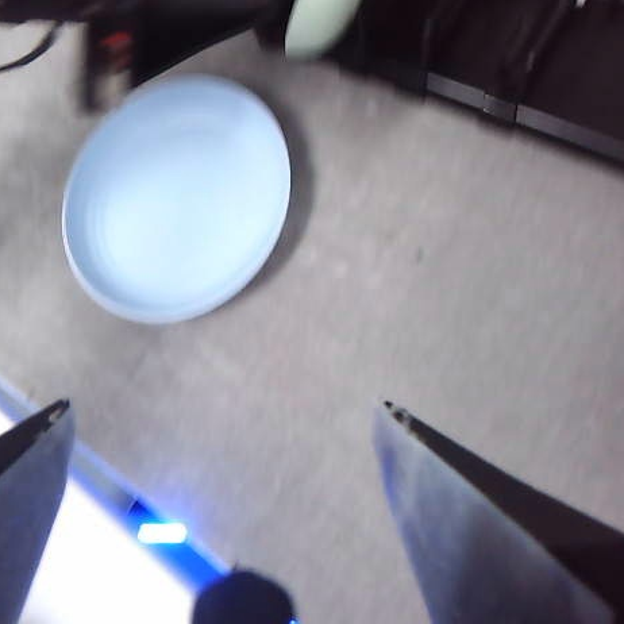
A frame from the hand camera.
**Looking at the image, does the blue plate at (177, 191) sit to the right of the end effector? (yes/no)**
no

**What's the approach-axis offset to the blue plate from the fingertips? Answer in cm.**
Approx. 39.4 cm.

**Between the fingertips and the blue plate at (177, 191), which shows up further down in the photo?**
The fingertips.

